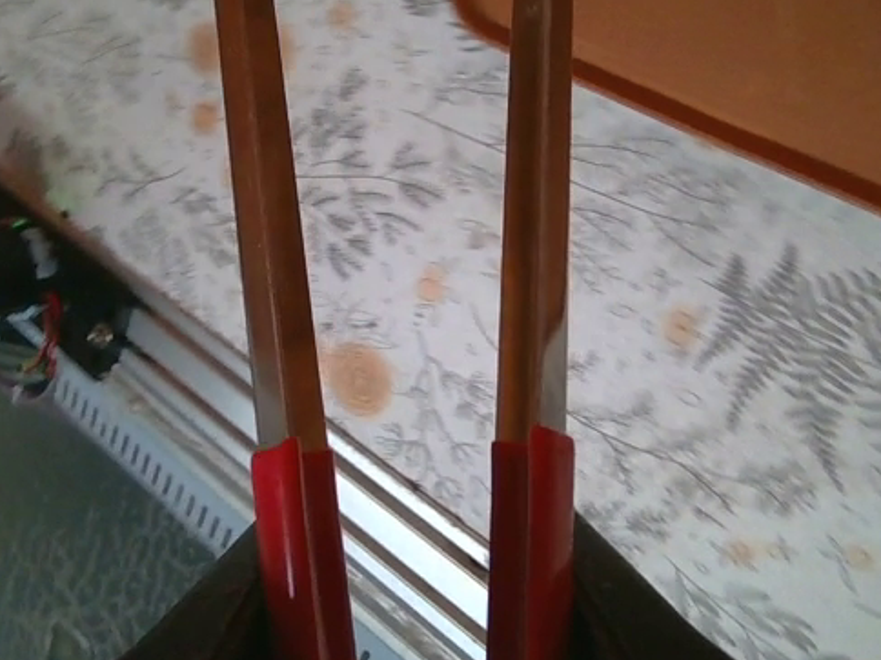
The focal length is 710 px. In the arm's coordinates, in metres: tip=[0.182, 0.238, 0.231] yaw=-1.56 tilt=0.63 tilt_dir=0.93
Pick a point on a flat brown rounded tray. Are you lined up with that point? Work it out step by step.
Flat brown rounded tray: at (763, 0)
Going straight down, the gripper lands at: (416, 534)
Gap right in the image ≈ 0.024 m
Gap up in the image ≈ 0.119 m
Image right, in the arm's axes = (cos(yaw), sin(yaw)) = (cos(-1.56), sin(-1.56)) = (0.011, -1.000)
Image up, in the arm's axes = (-sin(yaw), cos(yaw)) = (1.000, 0.011)
Move = gap right · image right + gap up · image up = 0.024 · (0.011, -1.000) + 0.119 · (1.000, 0.011) = (0.119, -0.023) m
New position = tip + move = (0.182, 0.238) + (0.119, -0.023) = (0.301, 0.215) m
Length of the move = √(0.119² + (-0.023)²) = 0.121 m
Lined up (within 0.02 m)? 0.121 ≥ 0.02, so no
